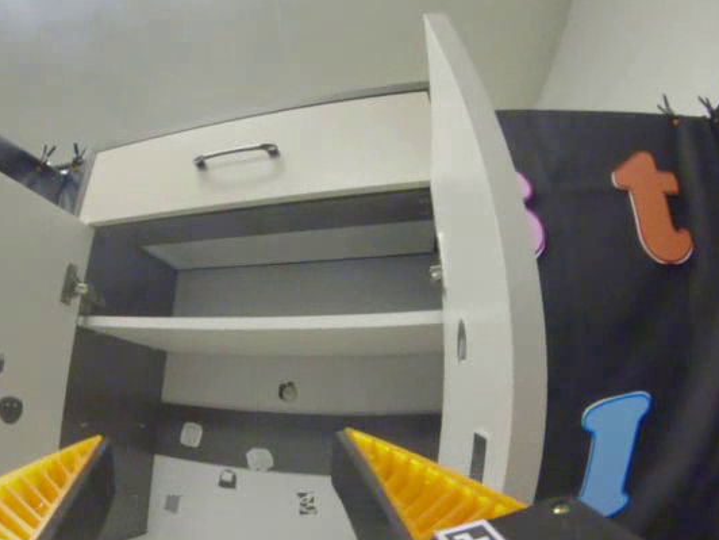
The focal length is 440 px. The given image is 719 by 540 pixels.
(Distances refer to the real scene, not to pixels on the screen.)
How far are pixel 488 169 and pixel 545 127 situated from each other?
0.83 meters

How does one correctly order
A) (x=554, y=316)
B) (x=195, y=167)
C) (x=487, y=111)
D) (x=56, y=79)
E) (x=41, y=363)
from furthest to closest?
(x=56, y=79) → (x=554, y=316) → (x=195, y=167) → (x=41, y=363) → (x=487, y=111)

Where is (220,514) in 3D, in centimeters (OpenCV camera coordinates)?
(-20.1, 48.7, 61.7)

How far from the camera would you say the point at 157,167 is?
54.5 centimetres

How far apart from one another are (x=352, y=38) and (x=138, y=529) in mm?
2097

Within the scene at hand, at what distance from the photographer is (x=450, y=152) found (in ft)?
0.95

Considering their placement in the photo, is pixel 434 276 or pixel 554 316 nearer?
pixel 434 276

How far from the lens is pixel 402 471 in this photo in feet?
0.40

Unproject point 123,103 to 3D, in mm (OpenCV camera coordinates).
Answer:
(-1148, -990, 1817)

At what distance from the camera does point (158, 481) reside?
64.4 centimetres

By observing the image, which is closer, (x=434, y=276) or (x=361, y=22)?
(x=434, y=276)

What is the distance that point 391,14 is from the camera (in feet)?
5.26

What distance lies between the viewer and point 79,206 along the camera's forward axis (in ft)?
1.77

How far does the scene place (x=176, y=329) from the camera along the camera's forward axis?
0.48 metres

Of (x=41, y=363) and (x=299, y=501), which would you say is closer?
(x=41, y=363)

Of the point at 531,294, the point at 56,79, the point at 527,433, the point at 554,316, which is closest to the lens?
the point at 527,433

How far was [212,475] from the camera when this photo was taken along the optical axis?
647 mm

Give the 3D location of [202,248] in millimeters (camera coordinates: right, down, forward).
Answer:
(-247, -39, 648)

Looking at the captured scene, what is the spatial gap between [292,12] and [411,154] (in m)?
1.54

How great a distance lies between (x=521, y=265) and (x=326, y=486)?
60.7 centimetres

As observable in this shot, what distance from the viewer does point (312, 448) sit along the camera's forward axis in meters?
0.65

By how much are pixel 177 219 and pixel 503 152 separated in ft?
1.45

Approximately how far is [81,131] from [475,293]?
7.564ft
